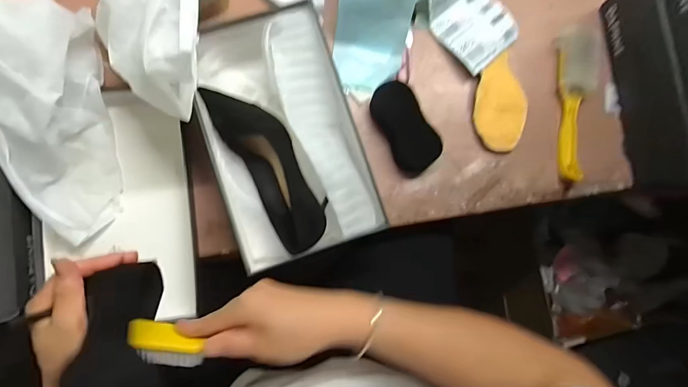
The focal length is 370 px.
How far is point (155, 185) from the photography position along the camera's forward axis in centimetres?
49.5

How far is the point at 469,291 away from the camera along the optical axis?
1101 millimetres

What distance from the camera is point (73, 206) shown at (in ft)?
1.482

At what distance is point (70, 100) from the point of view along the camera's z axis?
45.2cm

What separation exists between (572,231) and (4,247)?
1.075 m

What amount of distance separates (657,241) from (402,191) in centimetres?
72.2

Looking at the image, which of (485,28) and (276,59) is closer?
(276,59)

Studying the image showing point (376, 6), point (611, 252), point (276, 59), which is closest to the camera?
point (276, 59)

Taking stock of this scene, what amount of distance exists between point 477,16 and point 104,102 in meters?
0.531

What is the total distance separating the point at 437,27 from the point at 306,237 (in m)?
0.368

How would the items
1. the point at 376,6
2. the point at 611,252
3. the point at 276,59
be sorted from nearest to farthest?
the point at 276,59, the point at 376,6, the point at 611,252

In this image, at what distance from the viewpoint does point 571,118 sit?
1.850 ft

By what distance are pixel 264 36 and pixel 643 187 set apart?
76.9 centimetres

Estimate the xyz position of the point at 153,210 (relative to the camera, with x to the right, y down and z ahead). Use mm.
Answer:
(-254, 22, 490)

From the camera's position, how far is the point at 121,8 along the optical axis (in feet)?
1.330

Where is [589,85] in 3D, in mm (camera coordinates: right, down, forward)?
(362, -159, 561)

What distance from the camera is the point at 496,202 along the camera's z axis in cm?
54.8

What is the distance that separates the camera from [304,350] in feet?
1.003

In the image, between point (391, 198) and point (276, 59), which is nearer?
point (276, 59)

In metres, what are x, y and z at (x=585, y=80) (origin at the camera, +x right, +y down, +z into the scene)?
(0.356, -0.167, 0.561)

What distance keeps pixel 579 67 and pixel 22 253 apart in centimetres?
77.6

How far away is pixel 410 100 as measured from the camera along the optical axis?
0.518 m
